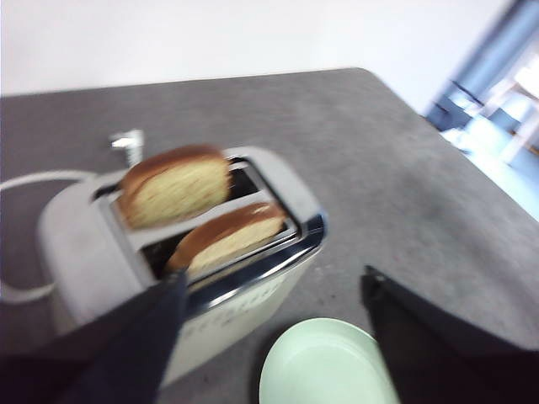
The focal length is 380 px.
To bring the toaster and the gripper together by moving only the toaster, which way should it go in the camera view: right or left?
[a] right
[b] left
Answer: [a] right
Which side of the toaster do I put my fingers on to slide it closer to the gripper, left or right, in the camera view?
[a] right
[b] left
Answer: [b] left
